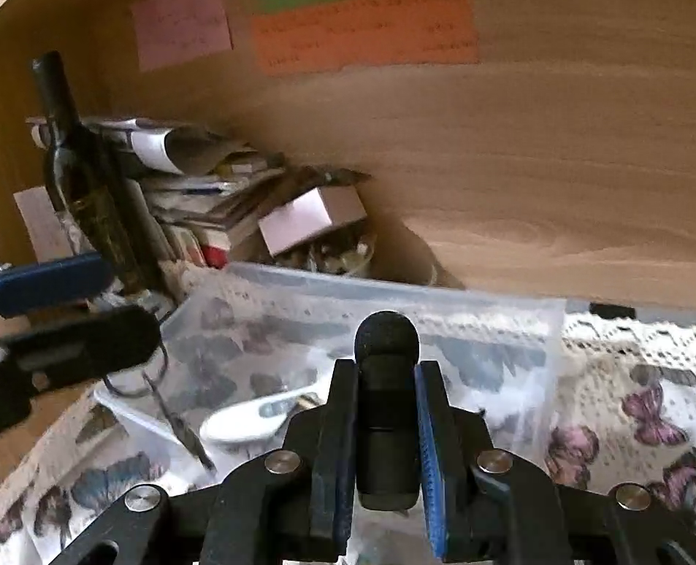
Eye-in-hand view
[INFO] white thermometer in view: True
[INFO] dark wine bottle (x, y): (87, 177)
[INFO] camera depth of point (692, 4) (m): 0.201
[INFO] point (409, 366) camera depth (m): 0.119
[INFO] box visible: True
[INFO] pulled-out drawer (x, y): Pulled-out drawer not visible
